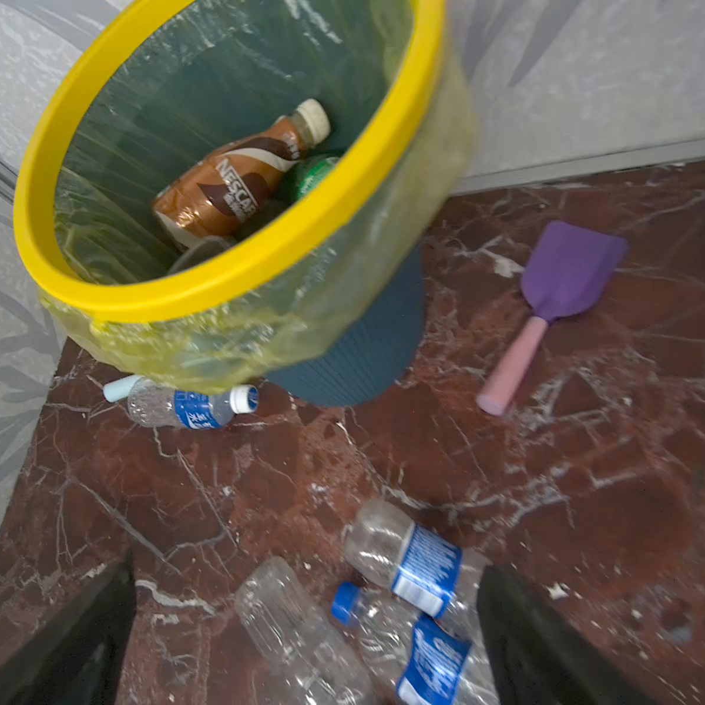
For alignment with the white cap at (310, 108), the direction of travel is right.
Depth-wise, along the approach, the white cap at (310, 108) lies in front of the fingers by 33.4 centimetres.
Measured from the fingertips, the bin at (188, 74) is 36.4 centimetres away.
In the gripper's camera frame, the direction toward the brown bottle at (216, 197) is up.
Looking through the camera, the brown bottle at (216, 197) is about 32.7 centimetres away.
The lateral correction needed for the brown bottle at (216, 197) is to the left.
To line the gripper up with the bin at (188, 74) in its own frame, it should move 8.8 centimetres to the left and 13.4 centimetres up.
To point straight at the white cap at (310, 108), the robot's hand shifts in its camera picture up.
